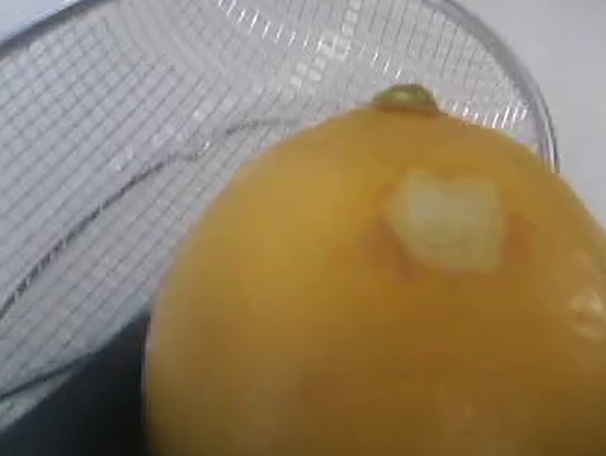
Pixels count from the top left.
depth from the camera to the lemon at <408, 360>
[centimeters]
8.2 cm

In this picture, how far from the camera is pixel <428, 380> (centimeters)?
8.1 cm

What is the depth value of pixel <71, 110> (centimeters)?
36.1 cm

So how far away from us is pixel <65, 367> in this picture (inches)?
13.1 in

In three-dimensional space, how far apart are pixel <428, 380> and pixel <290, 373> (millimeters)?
12 mm

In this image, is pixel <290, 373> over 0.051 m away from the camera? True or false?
True

